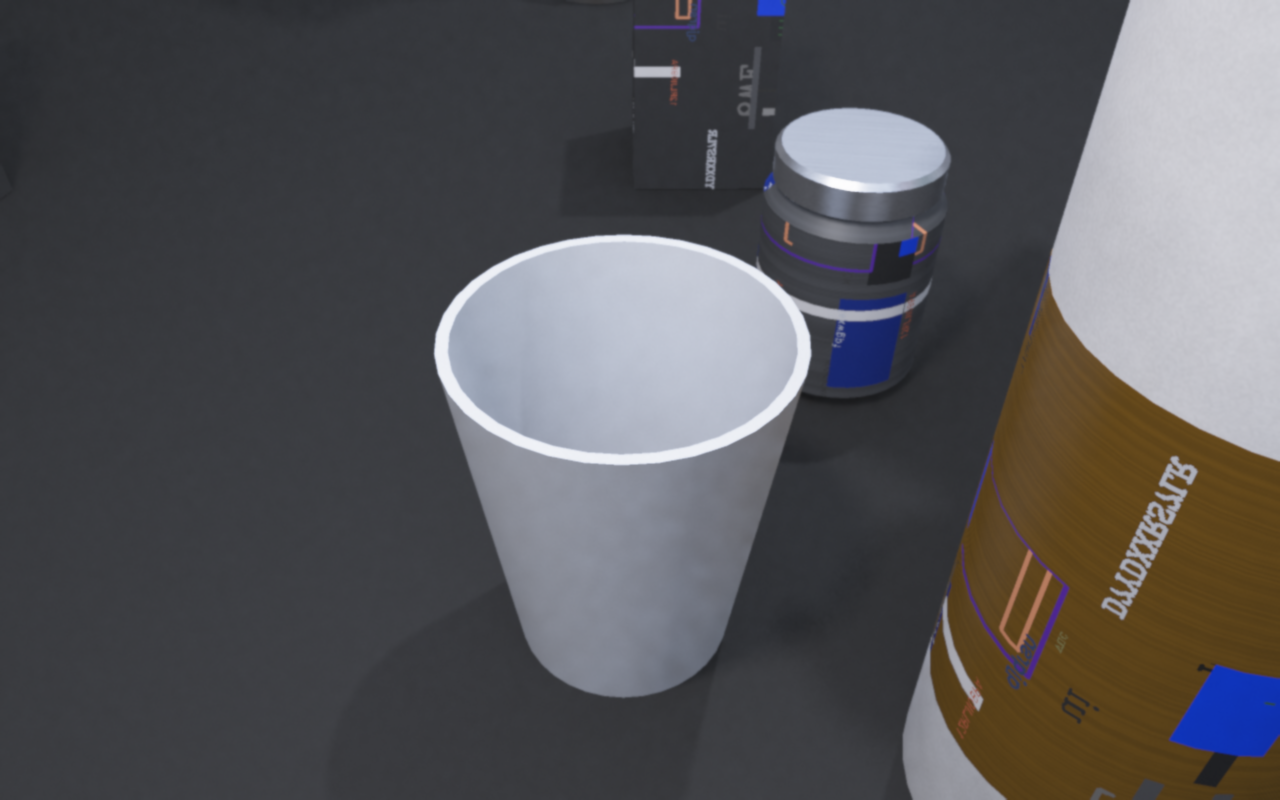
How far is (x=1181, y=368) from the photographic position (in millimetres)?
156

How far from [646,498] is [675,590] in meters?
0.04

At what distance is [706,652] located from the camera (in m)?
0.30

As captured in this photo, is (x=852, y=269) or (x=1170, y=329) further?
(x=852, y=269)

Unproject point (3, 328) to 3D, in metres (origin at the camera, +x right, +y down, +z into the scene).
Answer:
(-0.265, -0.030, 0.432)

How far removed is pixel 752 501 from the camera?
25.4 centimetres

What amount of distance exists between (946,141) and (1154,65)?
0.44m

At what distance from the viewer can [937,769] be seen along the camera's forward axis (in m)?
0.26

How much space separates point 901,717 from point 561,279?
157 millimetres

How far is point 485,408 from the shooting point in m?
0.28

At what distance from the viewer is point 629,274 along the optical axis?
292 millimetres

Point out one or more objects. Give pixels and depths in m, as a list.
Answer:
- cup [623, 383]: 0.312 m

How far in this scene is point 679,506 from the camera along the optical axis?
9.23 inches

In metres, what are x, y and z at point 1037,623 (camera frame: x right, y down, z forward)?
(0.078, 0.044, 0.204)

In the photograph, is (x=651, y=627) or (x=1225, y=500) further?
(x=651, y=627)

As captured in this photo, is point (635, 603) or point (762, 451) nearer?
point (762, 451)

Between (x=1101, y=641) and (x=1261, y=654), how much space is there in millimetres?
26

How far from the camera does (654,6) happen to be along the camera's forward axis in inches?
18.23
